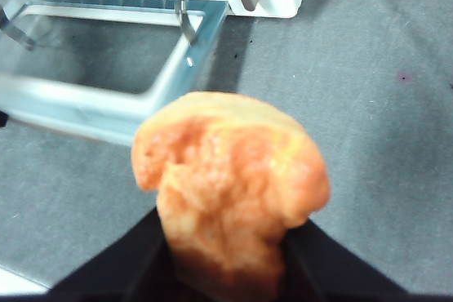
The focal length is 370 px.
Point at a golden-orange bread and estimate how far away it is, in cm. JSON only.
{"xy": [235, 168], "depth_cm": 8.0}
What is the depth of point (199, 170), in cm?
8.1
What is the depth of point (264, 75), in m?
0.356
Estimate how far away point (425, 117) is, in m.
0.296
